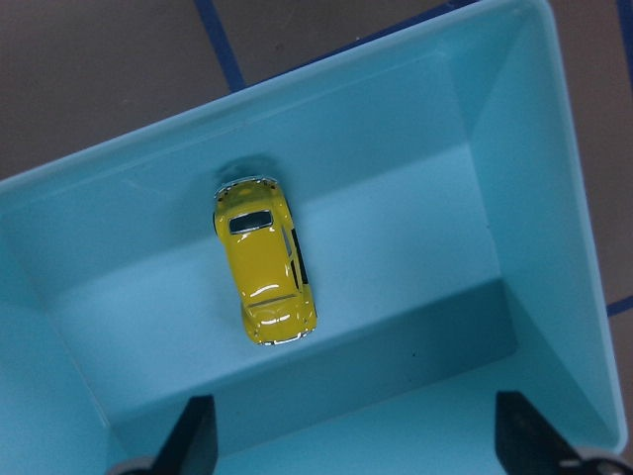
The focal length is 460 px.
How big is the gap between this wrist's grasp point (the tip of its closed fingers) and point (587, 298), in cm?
14.3

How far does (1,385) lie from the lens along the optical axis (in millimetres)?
253

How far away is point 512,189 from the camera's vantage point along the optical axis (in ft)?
0.856

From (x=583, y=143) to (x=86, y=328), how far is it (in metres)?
0.350

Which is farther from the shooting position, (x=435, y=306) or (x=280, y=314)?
(x=435, y=306)

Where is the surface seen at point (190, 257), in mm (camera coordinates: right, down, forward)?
(-84, 13, 301)

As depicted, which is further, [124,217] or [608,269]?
[608,269]

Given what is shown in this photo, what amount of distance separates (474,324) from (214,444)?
0.230 m

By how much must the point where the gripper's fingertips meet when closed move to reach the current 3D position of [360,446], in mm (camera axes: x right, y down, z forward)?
(17, 85, 153)

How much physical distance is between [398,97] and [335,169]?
5.7 cm

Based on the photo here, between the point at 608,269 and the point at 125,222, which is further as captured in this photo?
the point at 608,269

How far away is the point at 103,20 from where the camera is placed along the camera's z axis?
10.53 inches

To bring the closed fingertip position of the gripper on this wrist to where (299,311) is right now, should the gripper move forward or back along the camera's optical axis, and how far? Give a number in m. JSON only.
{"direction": "forward", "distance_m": 0.129}

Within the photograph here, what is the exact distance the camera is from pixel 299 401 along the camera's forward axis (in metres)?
0.334

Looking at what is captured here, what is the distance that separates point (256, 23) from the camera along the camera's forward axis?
0.270 metres

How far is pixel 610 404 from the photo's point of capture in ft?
0.779

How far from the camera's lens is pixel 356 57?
18.6 cm

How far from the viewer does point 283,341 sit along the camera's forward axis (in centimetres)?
30.0

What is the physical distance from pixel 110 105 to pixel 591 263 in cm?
27.9

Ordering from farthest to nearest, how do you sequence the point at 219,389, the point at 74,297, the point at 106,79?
the point at 219,389, the point at 74,297, the point at 106,79

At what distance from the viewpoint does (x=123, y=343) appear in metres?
0.315

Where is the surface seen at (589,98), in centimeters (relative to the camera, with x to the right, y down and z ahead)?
(17.1, -8.8, 29.0)

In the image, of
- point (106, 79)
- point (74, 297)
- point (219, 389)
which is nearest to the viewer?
point (106, 79)

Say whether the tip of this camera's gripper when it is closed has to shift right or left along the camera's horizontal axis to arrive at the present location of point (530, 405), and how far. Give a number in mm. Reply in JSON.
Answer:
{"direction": "right", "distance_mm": 50}

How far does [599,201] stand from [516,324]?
0.326ft

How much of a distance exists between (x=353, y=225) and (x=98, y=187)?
162 mm

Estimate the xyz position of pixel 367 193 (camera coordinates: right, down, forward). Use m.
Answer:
(0.031, -0.028, 0.296)
